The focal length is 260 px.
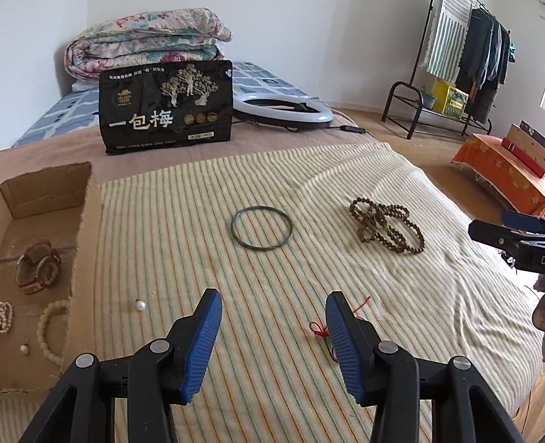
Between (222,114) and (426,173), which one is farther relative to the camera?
(426,173)

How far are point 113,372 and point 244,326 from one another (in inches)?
5.91

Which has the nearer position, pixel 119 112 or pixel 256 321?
pixel 256 321

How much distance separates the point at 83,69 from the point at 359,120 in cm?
176.7

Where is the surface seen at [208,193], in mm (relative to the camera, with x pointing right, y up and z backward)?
(-83, 36, -331)

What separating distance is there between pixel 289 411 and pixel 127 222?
25.7 cm

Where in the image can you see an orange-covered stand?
(509, 170)

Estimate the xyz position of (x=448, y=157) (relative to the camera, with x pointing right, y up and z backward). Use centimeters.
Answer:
(132.8, 49.4, -161.4)

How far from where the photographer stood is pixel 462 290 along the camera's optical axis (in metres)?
0.257

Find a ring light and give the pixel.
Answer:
(284, 109)

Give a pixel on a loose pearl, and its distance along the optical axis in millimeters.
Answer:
[139, 304], 197 millimeters

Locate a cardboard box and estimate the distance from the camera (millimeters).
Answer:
(88, 225), 206 millimeters

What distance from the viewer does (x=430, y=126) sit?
2.085m

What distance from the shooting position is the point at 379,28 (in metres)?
1.498

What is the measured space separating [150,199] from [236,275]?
15.8 centimetres

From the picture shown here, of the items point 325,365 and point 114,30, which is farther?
point 114,30

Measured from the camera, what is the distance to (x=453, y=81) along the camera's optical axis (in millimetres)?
1605

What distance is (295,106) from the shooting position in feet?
2.057

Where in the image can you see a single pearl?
(23, 349)

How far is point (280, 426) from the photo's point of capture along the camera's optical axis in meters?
0.145

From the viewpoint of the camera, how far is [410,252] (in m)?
0.299

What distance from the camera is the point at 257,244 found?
27.6cm

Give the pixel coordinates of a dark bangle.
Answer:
(261, 228)
